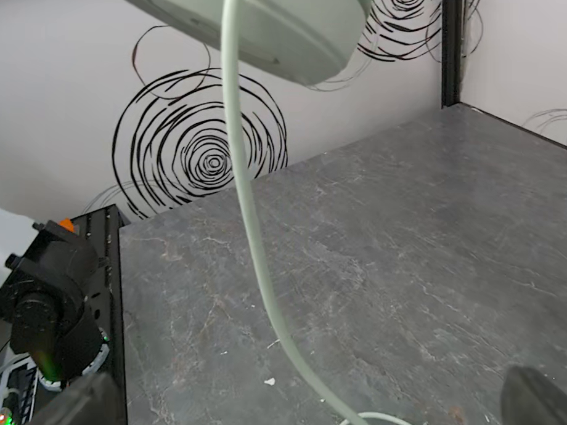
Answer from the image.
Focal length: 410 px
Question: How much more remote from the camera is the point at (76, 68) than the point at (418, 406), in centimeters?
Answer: roughly 24.1 centimetres

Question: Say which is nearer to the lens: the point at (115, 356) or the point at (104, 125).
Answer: the point at (115, 356)

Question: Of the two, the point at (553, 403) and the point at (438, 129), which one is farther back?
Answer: the point at (438, 129)

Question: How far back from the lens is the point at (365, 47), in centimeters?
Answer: roughly 78.2 centimetres

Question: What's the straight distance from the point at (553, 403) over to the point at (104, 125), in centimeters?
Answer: roughly 71.5 centimetres

